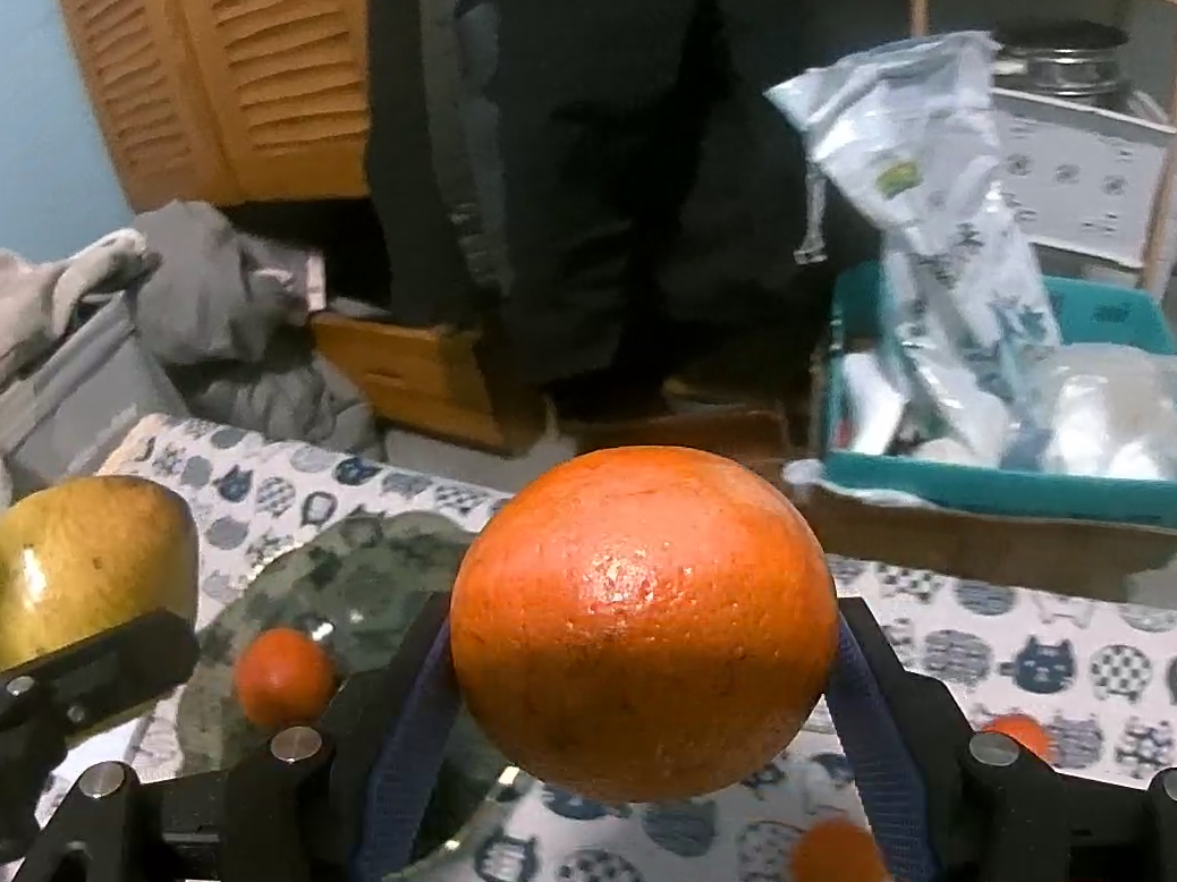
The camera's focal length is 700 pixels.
To widen the gap between the large orange at 645,609 and the yellow pear by moving only the large orange at 645,609, should it be shoved right or left in the image?
Answer: right
If this camera image were flipped horizontally once, which side of the large orange at 645,609 would the yellow pear be on: right or left?
Answer: right
Starting from the middle of the photo, should the arm slide left or right to touch the teal bin at 1092,312?
Answer: right
